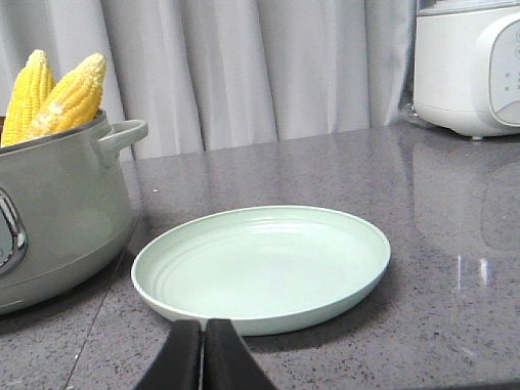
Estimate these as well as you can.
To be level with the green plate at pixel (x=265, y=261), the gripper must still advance 28.8 cm.
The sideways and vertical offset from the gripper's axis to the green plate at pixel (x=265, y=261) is 5.5 cm right and 10.7 cm down.
